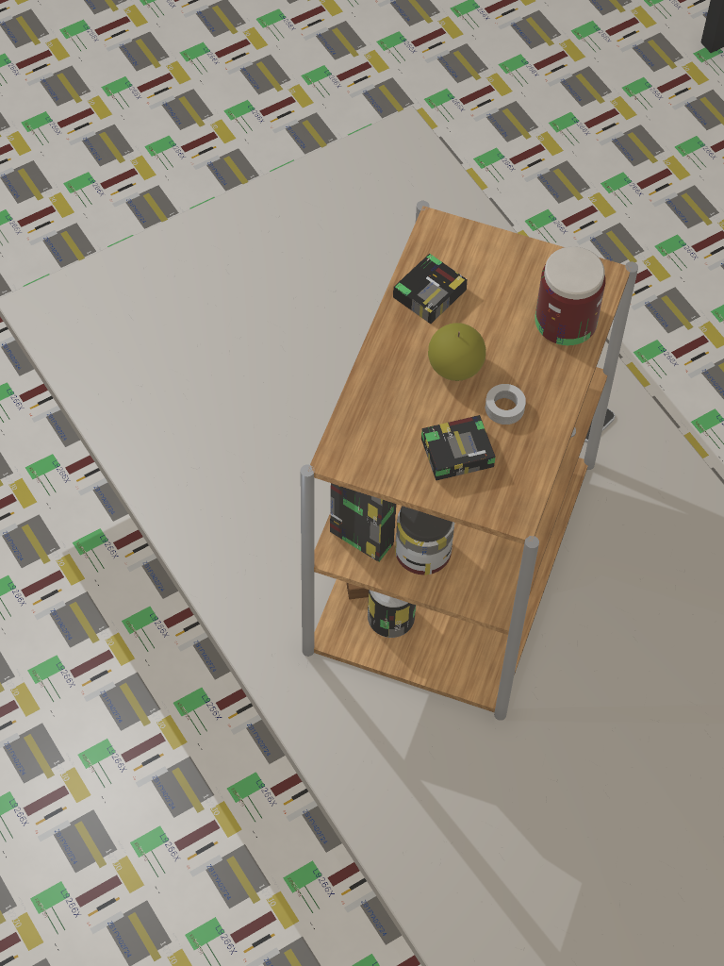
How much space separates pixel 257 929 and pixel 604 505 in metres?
1.013

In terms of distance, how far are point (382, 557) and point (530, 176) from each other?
182.6 cm

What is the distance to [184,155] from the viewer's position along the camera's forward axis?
4621 mm

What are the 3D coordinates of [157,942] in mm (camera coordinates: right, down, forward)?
(-363, 816, 3693)

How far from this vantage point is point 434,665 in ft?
10.516

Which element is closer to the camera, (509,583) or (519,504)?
(519,504)

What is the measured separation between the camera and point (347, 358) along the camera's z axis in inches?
138.28

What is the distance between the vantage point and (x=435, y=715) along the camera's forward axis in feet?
10.420

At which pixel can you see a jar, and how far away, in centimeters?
(422, 541), 290.6 centimeters

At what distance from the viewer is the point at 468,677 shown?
319.6 cm

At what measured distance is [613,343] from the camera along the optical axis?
3.102 metres

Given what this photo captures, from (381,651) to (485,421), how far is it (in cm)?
54.7

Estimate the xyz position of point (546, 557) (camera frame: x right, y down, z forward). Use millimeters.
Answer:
(293, 119, 3307)

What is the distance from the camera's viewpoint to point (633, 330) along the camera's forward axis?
4400 millimetres

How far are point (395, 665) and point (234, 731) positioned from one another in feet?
2.567

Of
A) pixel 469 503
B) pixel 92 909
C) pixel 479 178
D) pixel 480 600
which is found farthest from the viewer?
pixel 479 178

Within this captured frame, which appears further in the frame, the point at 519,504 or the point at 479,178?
the point at 479,178

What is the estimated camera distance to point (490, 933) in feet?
9.844
